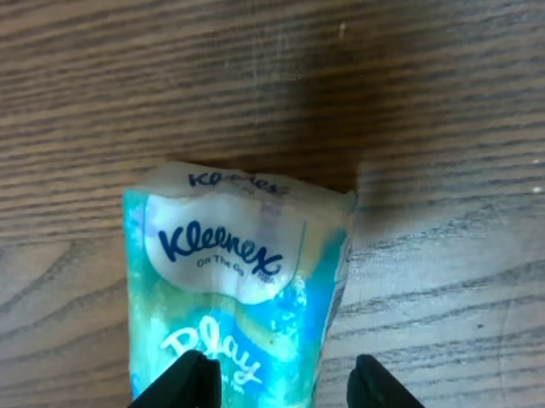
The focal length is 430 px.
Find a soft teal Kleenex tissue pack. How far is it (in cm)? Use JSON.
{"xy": [238, 235], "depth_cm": 9.3}
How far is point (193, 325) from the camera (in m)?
0.104
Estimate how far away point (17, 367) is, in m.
0.170
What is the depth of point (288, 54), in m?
0.100
